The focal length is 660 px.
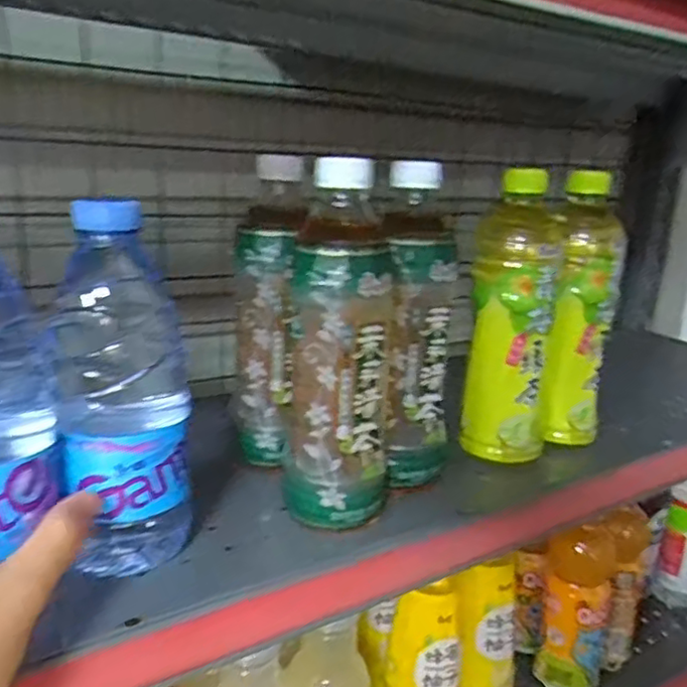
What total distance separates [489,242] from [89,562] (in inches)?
13.14

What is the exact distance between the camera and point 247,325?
17.68 inches

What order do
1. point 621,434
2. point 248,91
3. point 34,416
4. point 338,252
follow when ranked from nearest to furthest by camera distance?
point 34,416 → point 338,252 → point 248,91 → point 621,434

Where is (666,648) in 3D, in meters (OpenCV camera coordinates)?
(0.370, 0.349, 0.753)

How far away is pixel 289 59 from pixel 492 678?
1.882 feet

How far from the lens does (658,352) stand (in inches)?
38.39

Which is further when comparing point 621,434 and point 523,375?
point 621,434

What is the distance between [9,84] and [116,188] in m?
0.101

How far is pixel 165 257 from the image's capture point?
22.15 inches

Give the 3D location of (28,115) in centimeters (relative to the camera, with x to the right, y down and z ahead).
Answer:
(-23.2, -16.8, 48.5)

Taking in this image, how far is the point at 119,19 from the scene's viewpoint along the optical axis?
489mm

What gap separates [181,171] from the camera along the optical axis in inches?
22.00

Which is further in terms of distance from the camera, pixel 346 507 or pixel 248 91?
pixel 248 91

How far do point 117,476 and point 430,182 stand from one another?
0.253m

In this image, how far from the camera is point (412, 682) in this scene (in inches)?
20.94

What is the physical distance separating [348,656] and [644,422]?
2.678ft

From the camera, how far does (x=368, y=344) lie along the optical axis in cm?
37.6

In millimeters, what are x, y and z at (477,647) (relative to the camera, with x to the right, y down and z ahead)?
(116, 263, 568)

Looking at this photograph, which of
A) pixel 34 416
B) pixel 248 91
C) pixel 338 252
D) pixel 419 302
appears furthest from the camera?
pixel 248 91

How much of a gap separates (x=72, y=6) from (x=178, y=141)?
12.1 cm

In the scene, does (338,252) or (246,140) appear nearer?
(338,252)

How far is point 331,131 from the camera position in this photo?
24.24 inches

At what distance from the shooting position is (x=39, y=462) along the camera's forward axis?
0.308 metres
